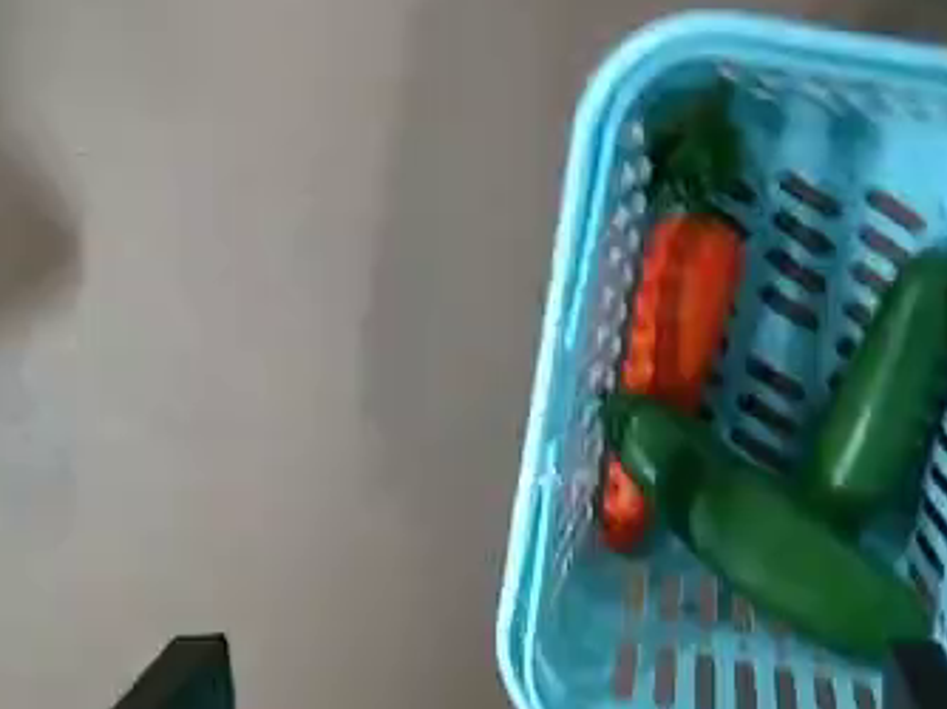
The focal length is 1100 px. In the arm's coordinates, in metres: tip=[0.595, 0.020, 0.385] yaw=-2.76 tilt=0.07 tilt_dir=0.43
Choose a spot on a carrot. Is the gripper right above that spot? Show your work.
Carrot: pixel (676, 321)
Spot straight below the gripper: (660, 293)
Error right in the picture ~ 0.008 m
Error up in the picture ~ -0.013 m
Picture right, in the arm's axes = (cos(yaw), sin(yaw)) = (cos(-2.76), sin(-2.76)) = (-0.928, -0.372)
Picture up, in the arm's axes = (-sin(yaw), cos(yaw)) = (0.372, -0.928)
Move = error right * picture right + error up * picture up = 0.008 * (-0.928, -0.372) + (-0.013) * (0.372, -0.928) = (-0.012, 0.009) m
Target = tip + move = (0.595, 0.020) + (-0.012, 0.009) = (0.583, 0.029) m
Length of the move = sqrt((-0.012)**2 + 0.009**2) = 0.015 m
Lined up (within 0.02 m)? 0.015 < 0.02, so yes
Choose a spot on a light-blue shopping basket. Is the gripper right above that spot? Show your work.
Light-blue shopping basket: pixel (565, 398)
Spot straight below the gripper: (660, 293)
Error right in the picture ~ -0.030 m
Error up in the picture ~ -0.024 m
Picture right, in the arm's axes = (cos(yaw), sin(yaw)) = (cos(-2.76), sin(-2.76)) = (-0.928, -0.372)
Picture up, in the arm's axes = (-sin(yaw), cos(yaw)) = (0.372, -0.928)
Move = error right * picture right + error up * picture up = -0.030 * (-0.928, -0.372) + (-0.024) * (0.372, -0.928) = (0.019, 0.033) m
Target = tip + move = (0.595, 0.020) + (0.019, 0.033) = (0.614, 0.053) m
Length of the move = sqrt(0.019**2 + 0.033**2) = 0.038 m
Lined up (within 0.02 m)? 0.038 >= 0.02, so no
